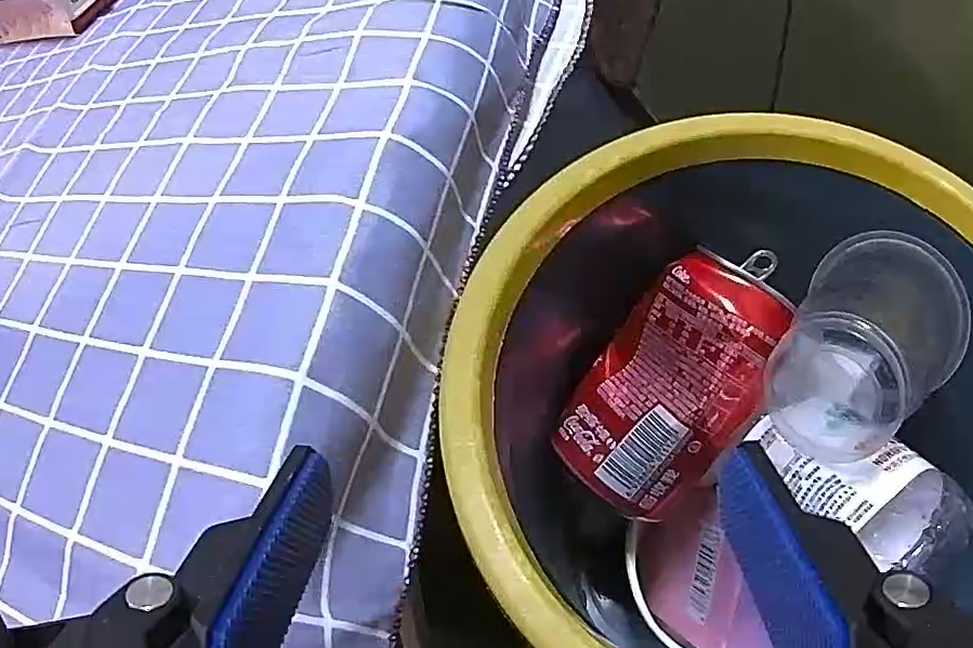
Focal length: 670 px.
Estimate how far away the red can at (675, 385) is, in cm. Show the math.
Real size ≈ 10.6 cm
Opposite edges: (595, 495), (752, 282)
Size in pixels = √((752 - 595)² + (495 - 282)²) = 265 px
Depth = focal length · real size / size in pixels = 670 · 10.6 / 265 = 26.8 cm
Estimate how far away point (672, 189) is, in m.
0.264
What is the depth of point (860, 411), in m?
0.223
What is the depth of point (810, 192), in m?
0.260
